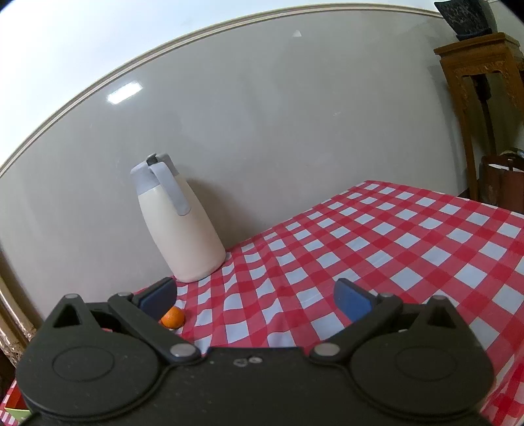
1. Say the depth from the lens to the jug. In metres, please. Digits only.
0.46
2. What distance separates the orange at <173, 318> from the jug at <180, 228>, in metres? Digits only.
0.18
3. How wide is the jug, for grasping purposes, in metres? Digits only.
0.12
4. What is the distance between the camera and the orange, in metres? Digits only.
0.35
